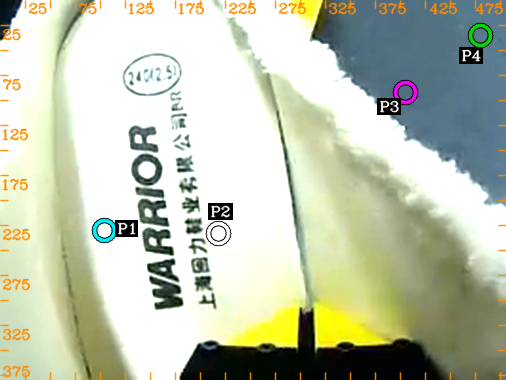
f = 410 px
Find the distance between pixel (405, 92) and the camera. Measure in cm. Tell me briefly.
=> The depth is 12.6 cm.
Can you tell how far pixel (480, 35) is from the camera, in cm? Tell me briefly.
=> The camera is 12.3 cm from pixel (480, 35).
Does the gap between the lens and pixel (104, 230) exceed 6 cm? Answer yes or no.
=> yes
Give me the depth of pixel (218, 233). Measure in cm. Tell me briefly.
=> 10.7 cm, roughly.
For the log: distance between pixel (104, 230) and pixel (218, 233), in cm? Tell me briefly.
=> About 3.2 cm, straight-line.
